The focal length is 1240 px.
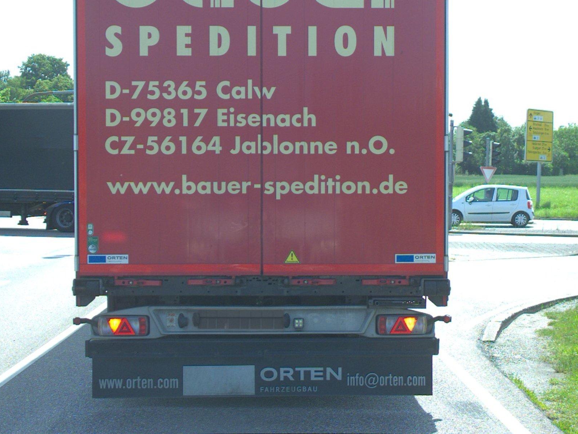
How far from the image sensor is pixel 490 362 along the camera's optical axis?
436 inches

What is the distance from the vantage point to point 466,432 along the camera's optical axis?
7952mm

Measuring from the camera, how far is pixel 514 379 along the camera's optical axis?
33.9 ft

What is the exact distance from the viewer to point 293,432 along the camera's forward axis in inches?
312

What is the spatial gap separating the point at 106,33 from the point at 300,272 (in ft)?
6.79

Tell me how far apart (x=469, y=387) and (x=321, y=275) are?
2.06 meters

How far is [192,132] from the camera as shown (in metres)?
8.45

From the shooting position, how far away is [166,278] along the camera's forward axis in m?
8.40

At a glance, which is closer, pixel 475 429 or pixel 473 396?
pixel 475 429

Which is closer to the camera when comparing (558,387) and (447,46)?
(447,46)

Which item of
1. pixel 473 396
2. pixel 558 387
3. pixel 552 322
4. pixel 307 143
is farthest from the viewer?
pixel 552 322

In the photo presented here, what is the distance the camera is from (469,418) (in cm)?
833

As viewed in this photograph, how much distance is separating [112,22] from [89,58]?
291 millimetres

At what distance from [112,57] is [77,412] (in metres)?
2.38

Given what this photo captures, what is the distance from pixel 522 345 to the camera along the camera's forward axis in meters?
12.7

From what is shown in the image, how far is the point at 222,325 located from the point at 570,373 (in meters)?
3.85

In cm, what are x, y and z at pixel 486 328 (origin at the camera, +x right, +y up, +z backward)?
(219, -123, -1377)

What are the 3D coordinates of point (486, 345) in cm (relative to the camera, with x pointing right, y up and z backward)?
(198, -128, -1241)

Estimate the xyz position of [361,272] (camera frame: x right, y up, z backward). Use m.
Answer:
(0.49, -0.37, -8.37)

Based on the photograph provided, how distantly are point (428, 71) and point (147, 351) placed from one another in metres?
2.68

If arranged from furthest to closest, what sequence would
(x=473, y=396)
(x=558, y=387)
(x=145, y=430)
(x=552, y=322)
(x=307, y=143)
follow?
1. (x=552, y=322)
2. (x=558, y=387)
3. (x=473, y=396)
4. (x=307, y=143)
5. (x=145, y=430)

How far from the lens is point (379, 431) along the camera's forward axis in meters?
7.92
